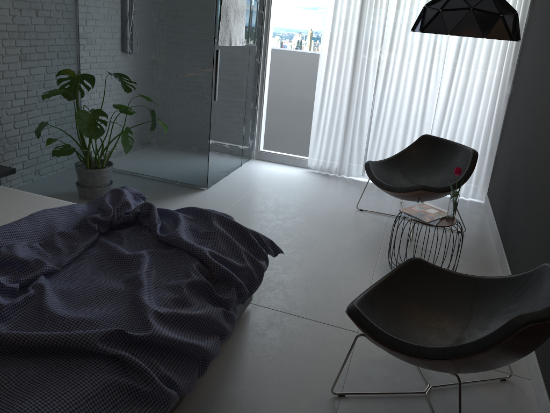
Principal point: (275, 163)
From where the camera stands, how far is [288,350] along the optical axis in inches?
93.3

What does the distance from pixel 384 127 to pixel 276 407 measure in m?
3.39

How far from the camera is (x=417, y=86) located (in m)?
4.70

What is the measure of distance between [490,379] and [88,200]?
10.3 ft

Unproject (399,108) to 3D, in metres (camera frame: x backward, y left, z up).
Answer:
(-4.78, -1.25, 0.56)

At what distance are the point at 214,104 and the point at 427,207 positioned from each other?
6.72 feet

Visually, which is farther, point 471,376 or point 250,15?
point 250,15

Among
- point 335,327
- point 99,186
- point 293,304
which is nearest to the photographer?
point 335,327

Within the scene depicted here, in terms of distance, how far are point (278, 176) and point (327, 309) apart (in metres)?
2.36

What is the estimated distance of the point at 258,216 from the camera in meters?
3.93

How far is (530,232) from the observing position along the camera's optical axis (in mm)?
2846

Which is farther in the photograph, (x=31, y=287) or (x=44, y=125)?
(x=44, y=125)

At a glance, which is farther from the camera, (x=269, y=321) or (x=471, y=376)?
(x=269, y=321)

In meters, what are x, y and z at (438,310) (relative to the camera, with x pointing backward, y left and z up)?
(-2.27, -0.78, -0.70)

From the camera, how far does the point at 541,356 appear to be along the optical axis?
2.27 metres

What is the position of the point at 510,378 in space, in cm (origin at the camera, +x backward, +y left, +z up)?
(-231, -115, -105)

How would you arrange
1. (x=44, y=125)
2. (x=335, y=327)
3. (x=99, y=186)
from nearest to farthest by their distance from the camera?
(x=335, y=327) → (x=44, y=125) → (x=99, y=186)

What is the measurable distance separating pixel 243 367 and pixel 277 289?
71 centimetres

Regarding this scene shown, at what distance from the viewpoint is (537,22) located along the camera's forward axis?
376 cm

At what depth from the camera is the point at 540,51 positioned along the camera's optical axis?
3490 mm

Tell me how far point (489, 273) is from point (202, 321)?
93.3 inches

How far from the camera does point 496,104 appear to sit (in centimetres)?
450

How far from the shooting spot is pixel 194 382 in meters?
1.66
